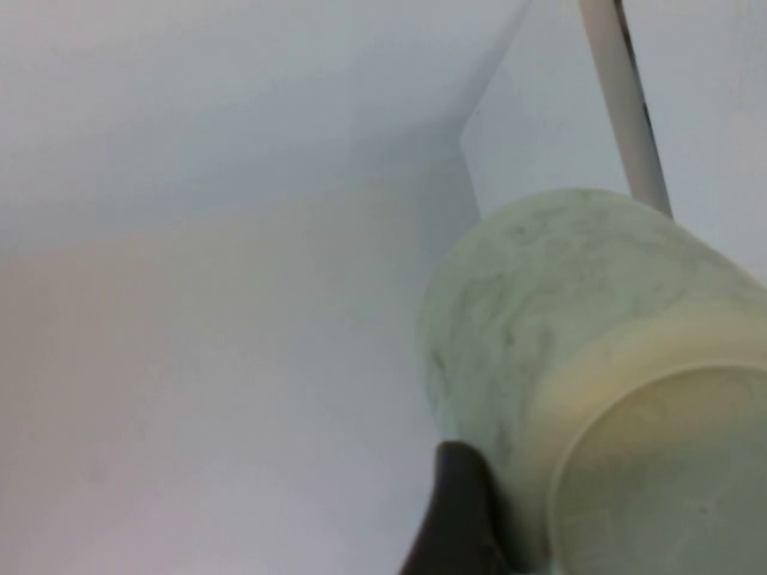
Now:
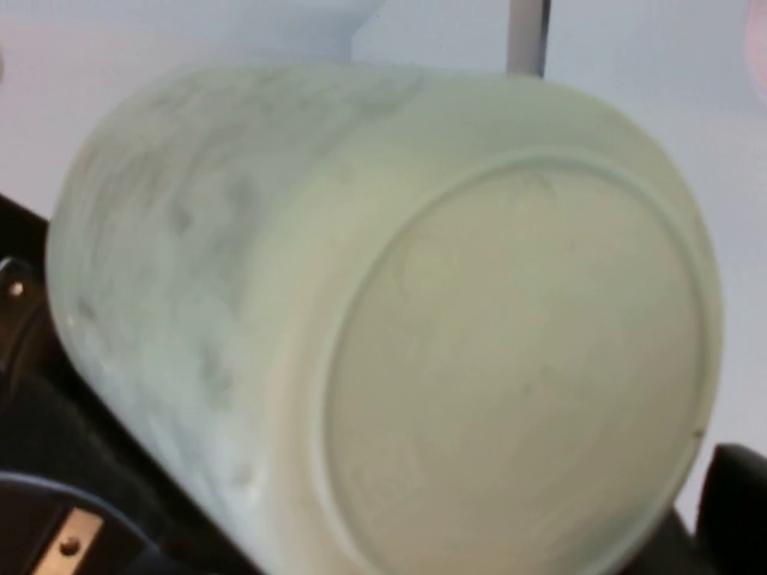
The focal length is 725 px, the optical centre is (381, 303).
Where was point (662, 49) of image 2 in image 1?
[755, 66]
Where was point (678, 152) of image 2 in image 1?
out of view
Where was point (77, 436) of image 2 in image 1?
out of view
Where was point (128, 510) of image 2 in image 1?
moved
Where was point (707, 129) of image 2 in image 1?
out of view
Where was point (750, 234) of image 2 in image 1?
out of view
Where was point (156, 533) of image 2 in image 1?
moved
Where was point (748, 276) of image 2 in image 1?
out of view
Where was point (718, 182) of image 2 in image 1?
out of view
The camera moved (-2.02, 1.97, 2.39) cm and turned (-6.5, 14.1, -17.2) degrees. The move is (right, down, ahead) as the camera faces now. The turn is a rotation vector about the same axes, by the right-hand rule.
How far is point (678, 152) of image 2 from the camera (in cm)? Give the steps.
In image 1: out of view, so can't triangulate
Estimated depth: about 46.7 cm
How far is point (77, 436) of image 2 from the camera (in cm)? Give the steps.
In image 1: out of view, so can't triangulate
Estimated depth: about 14.5 cm
